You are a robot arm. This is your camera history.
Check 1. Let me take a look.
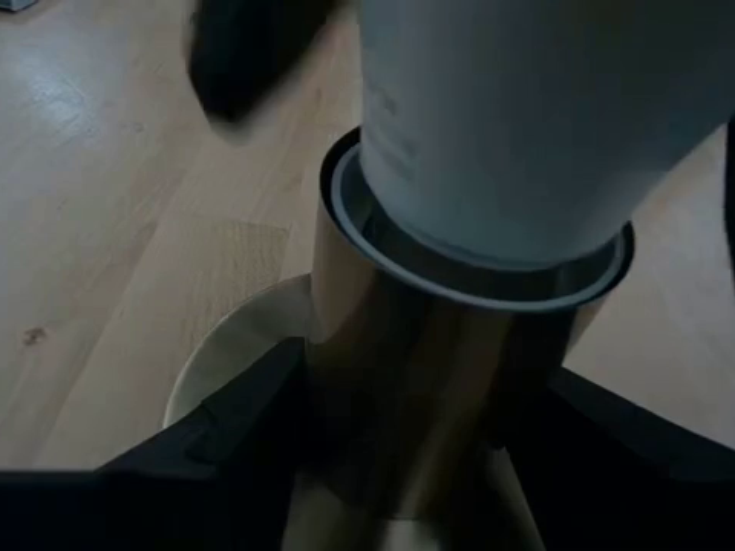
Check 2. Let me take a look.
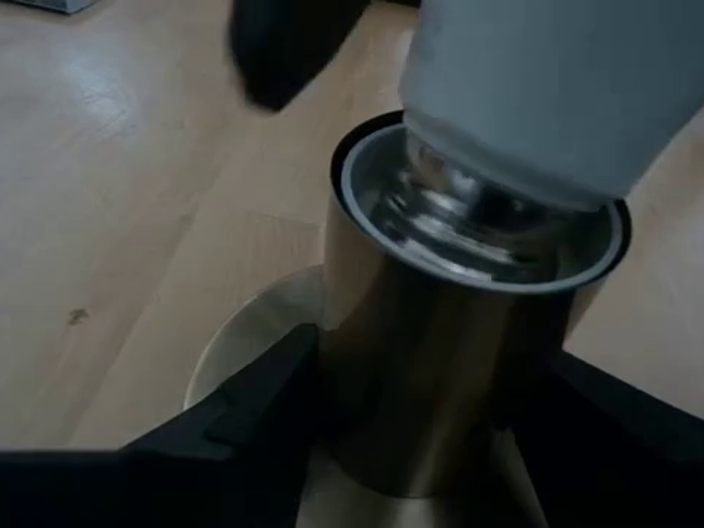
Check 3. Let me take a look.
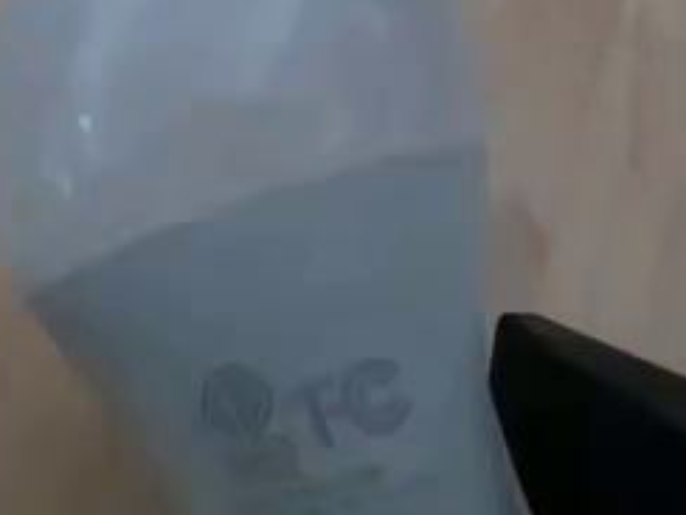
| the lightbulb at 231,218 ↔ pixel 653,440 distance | 44 millimeters |
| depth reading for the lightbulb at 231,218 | 98 millimeters |
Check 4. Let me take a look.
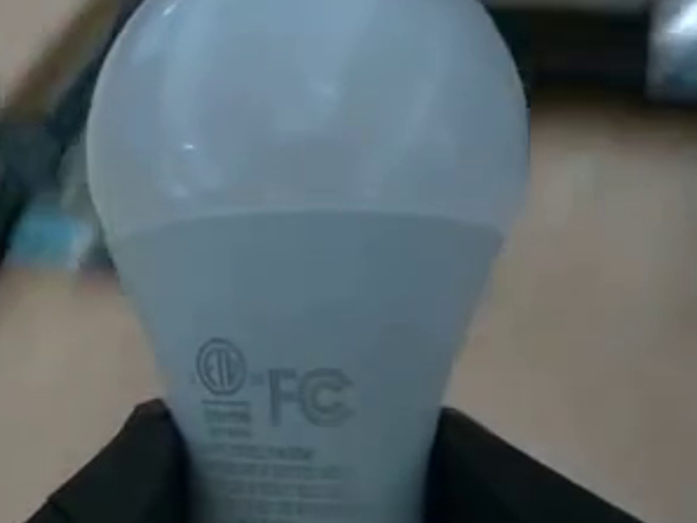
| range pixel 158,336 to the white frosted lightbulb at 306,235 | 24 millimeters |
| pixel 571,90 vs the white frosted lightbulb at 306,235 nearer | The white frosted lightbulb at 306,235 |
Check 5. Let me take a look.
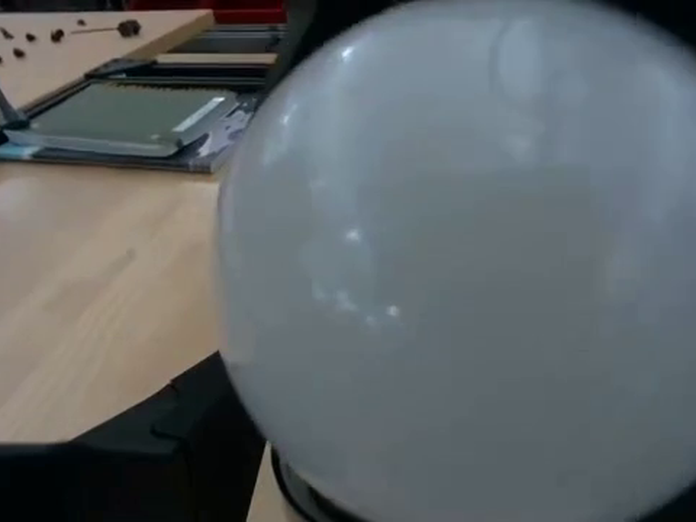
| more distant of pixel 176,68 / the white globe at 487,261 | Pixel 176,68 |
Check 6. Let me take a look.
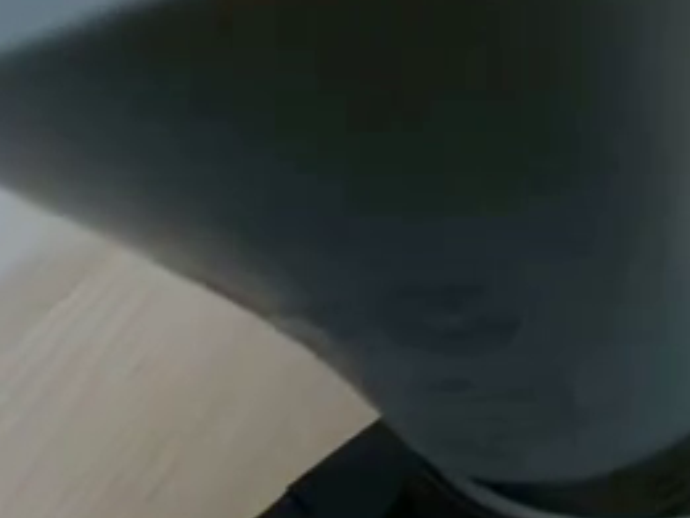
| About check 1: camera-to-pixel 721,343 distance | 169 millimeters |
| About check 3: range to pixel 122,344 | 100 millimeters |
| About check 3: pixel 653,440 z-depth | 84 millimeters |
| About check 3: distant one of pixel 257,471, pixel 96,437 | Pixel 96,437 |
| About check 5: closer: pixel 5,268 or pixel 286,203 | Pixel 286,203 |
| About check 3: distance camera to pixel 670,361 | 139 millimeters |
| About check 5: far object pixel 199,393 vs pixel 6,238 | Pixel 6,238 |
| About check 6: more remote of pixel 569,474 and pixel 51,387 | Pixel 51,387 |
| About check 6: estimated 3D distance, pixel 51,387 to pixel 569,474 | 177 millimeters |
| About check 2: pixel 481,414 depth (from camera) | 80 millimeters |
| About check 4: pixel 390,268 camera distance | 84 millimeters |
